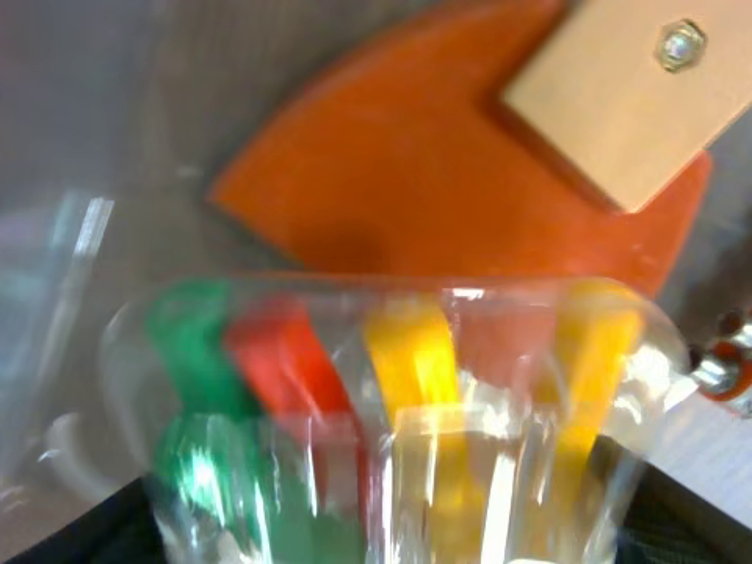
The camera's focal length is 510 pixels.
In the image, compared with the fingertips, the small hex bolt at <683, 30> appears higher.
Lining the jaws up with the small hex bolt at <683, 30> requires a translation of 0.046 meters to the right and 0.073 meters up.
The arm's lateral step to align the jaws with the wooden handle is 0.039 meters to the right.
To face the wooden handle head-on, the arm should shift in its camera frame up.
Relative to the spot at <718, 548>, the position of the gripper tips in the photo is higher.
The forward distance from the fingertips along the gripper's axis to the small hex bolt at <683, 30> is 0.020 meters.
